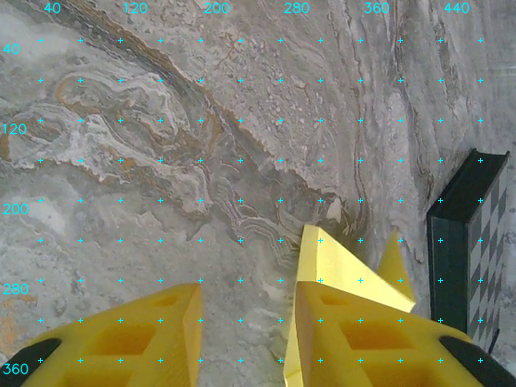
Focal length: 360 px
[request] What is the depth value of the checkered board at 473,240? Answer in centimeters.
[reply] Depth: 41.5 cm.
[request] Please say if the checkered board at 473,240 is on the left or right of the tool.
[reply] It's right for the checkered board at 473,240.
